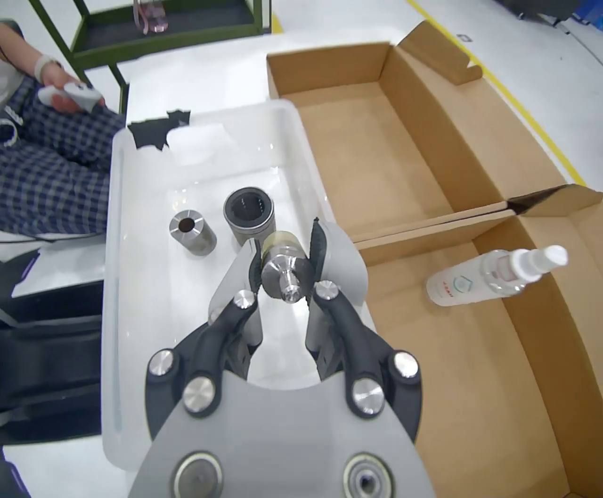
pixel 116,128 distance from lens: 495 mm
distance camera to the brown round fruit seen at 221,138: no brown round fruit in this image
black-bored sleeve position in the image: 249,213
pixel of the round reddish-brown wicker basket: not in the image
